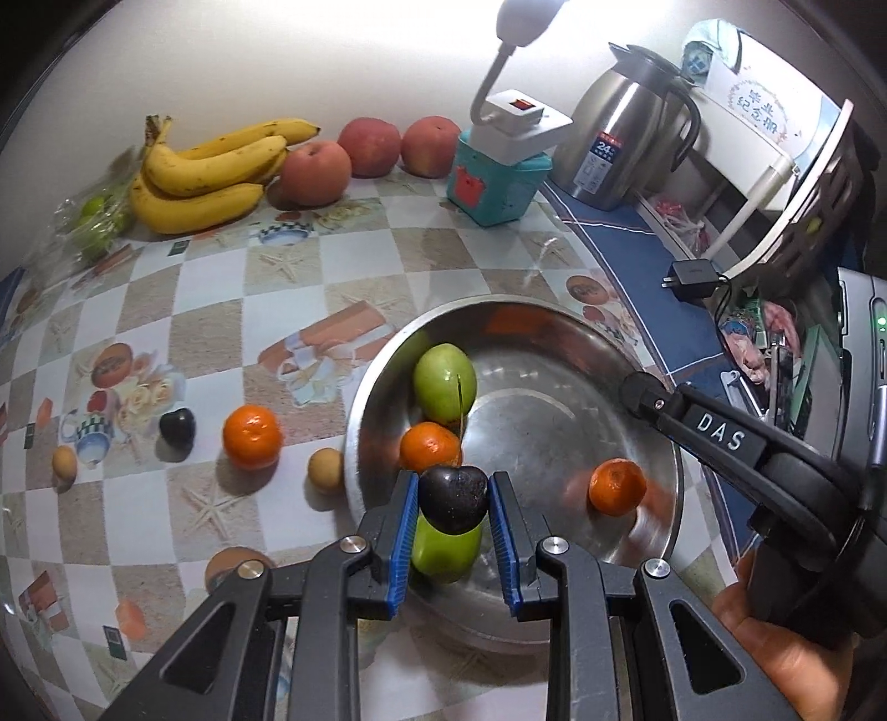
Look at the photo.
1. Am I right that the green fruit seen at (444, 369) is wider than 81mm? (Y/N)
N
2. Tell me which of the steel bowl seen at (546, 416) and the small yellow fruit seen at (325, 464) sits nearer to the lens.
The small yellow fruit
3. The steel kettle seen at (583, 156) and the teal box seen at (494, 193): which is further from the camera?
The steel kettle
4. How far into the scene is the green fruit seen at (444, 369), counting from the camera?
20.0cm
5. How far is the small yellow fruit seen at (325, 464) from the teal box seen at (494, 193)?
27.9cm
